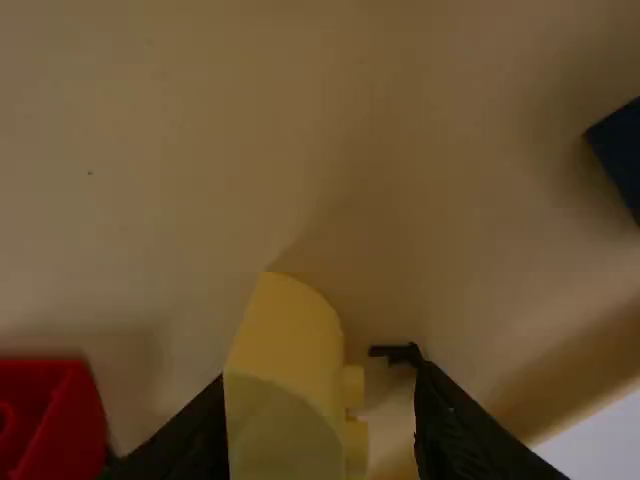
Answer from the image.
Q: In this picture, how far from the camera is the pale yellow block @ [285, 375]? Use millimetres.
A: about 61 millimeters
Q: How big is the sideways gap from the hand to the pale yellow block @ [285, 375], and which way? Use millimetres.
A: left by 7 millimeters
